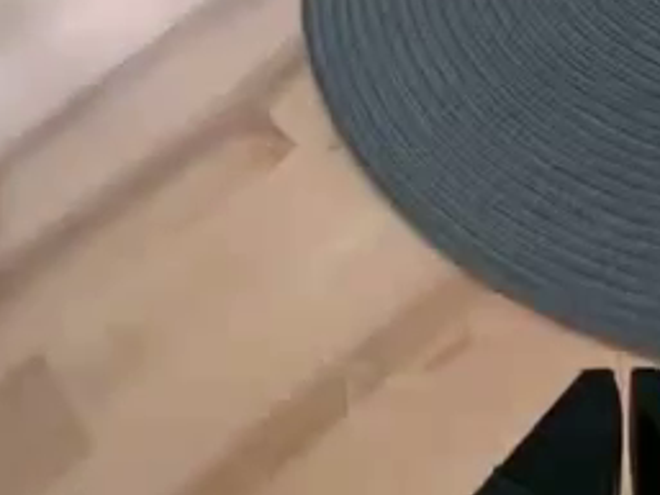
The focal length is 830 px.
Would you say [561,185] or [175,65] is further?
[175,65]

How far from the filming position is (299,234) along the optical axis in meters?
0.29

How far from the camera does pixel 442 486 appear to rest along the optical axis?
232 mm

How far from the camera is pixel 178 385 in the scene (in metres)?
0.28

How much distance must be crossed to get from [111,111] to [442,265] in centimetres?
15.9

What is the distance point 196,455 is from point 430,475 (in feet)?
0.24

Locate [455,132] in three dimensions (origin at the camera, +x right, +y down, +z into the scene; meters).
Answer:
(0.045, -0.041, 0.291)

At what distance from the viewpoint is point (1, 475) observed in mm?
284

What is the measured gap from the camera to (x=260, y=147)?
1.052 feet

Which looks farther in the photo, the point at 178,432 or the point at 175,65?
the point at 175,65

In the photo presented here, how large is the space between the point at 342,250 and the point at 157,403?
0.248 feet

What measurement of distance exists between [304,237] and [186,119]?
0.261 ft

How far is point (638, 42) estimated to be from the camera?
28.5 cm

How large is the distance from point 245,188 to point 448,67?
8.6 cm

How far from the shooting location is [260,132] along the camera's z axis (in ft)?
1.06

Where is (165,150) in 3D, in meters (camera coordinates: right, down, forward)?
(-0.059, -0.037, 0.335)

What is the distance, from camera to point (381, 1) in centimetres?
33.8

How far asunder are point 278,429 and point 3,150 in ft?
0.58

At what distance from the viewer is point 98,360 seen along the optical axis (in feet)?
0.97

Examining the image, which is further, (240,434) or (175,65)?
(175,65)

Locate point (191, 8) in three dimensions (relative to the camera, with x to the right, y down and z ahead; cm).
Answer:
(-5.5, -10.0, 37.3)
